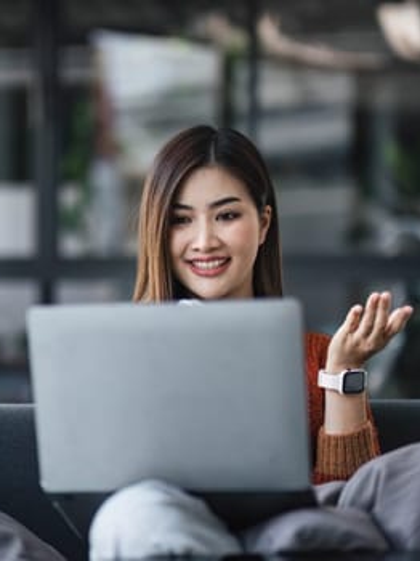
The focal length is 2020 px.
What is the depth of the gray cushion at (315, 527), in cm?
231.3
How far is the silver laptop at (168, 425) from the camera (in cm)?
229.7
